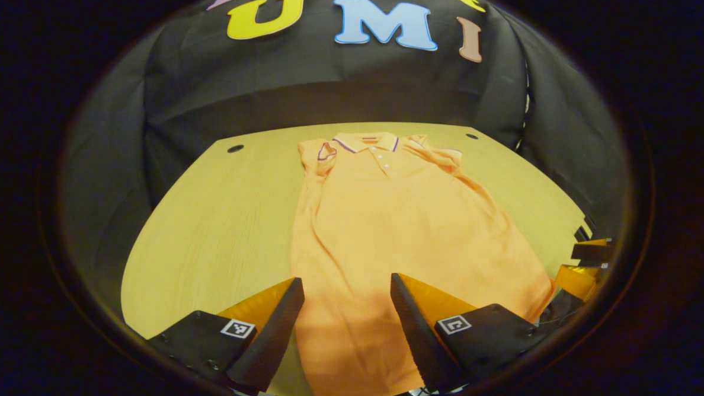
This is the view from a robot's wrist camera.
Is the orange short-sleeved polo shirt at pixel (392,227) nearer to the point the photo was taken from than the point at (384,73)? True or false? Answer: True
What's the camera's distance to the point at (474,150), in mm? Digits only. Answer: 517
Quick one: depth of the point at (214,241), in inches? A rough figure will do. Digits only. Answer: 9
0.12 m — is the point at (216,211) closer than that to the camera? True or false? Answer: False
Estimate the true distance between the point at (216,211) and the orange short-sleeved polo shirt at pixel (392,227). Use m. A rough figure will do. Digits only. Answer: 0.30
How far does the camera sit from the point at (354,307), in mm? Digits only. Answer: 166
